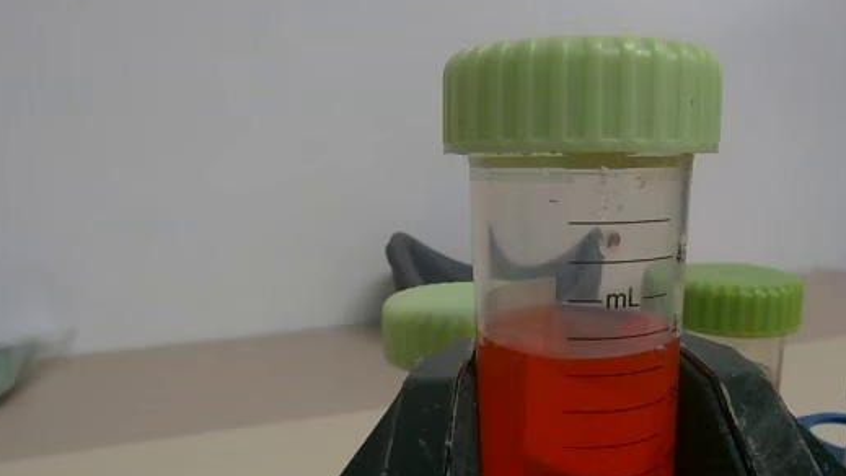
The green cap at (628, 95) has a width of 0.012 meters.
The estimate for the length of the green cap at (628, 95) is 0.033 meters.
